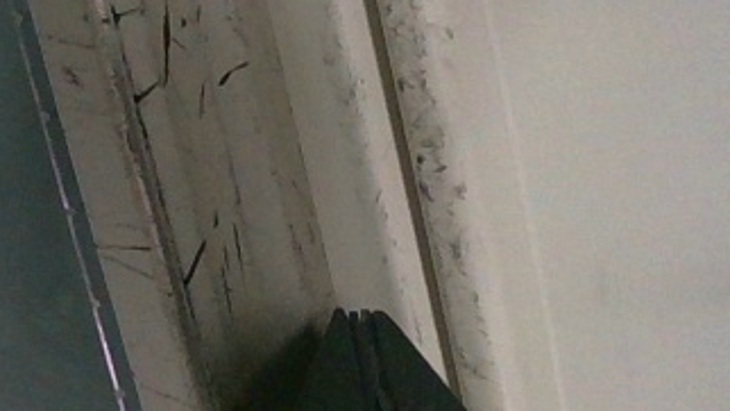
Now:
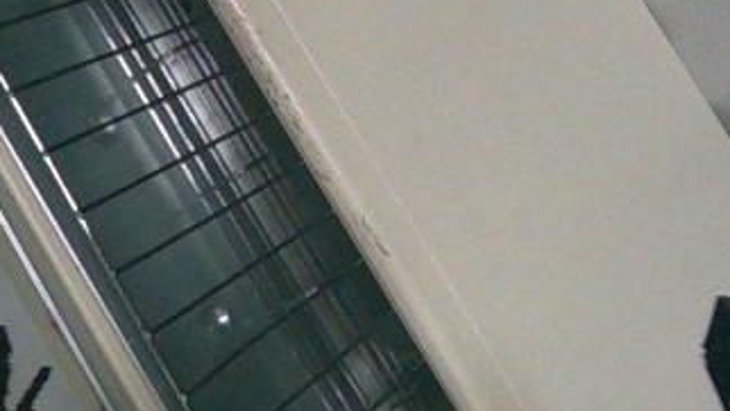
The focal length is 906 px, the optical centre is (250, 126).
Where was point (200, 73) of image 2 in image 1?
out of view
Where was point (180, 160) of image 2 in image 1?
hidden
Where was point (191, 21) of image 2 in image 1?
out of view
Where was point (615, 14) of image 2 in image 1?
out of view
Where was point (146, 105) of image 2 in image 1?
out of view
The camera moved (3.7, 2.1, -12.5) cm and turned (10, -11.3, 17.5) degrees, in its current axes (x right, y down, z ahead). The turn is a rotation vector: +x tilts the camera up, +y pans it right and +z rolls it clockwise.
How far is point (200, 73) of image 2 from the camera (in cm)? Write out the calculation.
Match in image 1: out of view, so can't triangulate
Depth ~ 41.9 cm
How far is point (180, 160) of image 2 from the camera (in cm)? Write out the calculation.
Match in image 1: hidden, so can't triangulate
Depth ~ 39.9 cm
